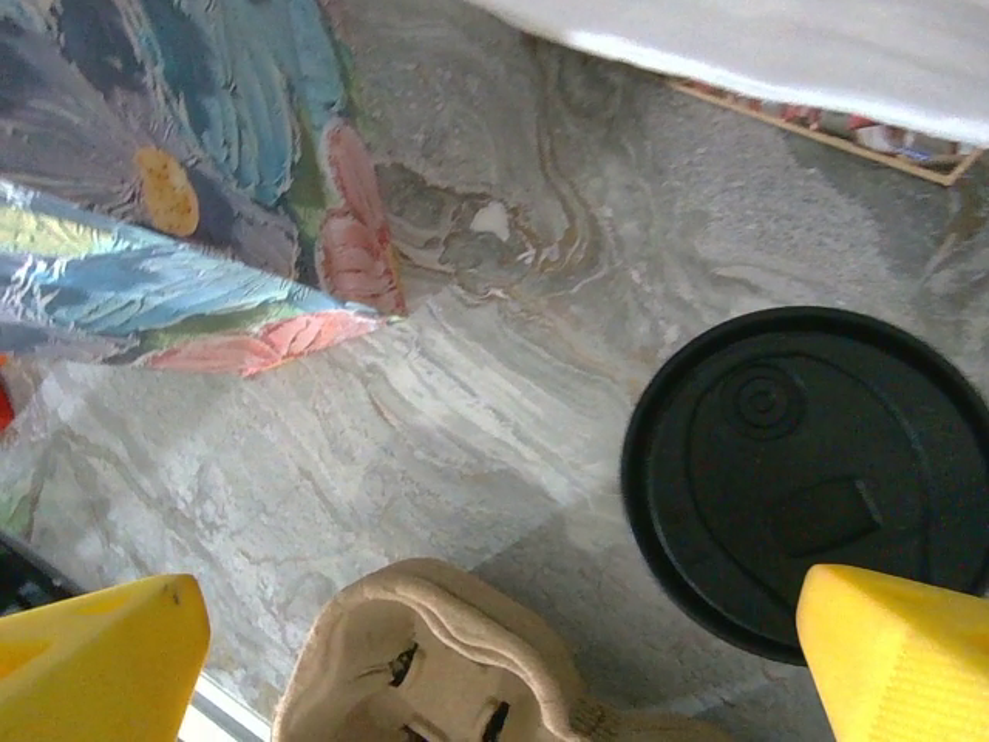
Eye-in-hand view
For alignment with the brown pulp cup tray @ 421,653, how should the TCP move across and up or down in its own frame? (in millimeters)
33 millimeters left / 149 millimeters down

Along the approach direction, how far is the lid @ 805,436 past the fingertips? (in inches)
about 2 inches

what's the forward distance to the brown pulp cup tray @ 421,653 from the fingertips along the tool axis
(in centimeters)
about 11 centimeters

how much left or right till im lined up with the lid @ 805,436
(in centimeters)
7 centimeters right

